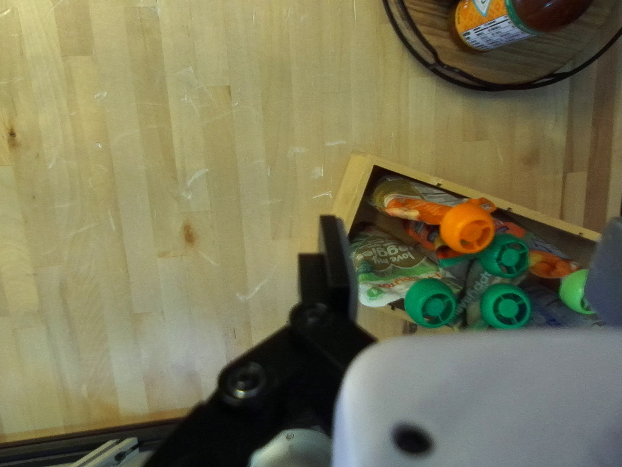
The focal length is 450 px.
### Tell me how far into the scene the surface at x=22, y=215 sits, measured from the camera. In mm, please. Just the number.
398

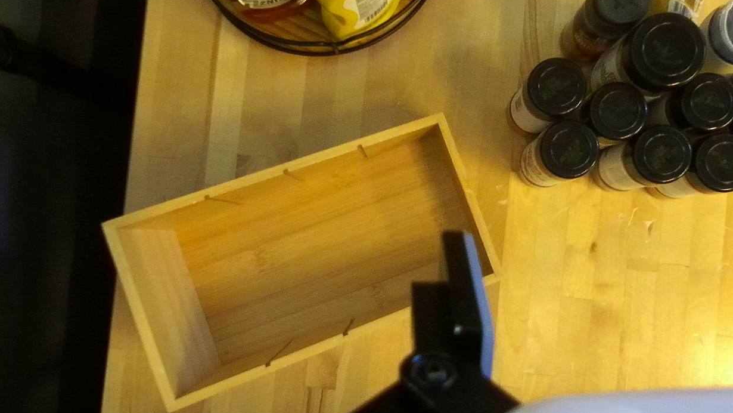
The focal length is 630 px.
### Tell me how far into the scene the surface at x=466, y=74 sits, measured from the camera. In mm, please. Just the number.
580

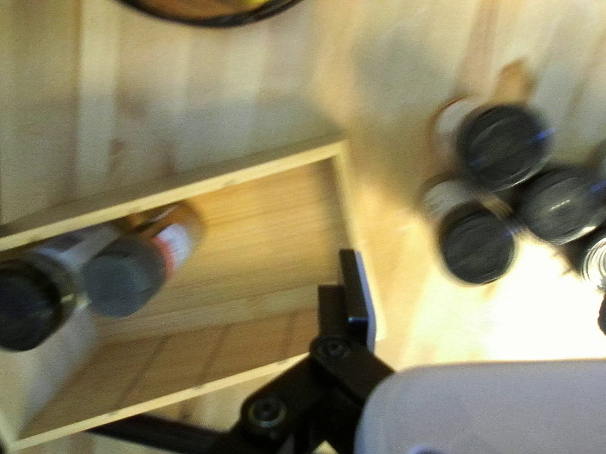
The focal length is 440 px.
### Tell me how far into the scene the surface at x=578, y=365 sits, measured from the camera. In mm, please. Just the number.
79

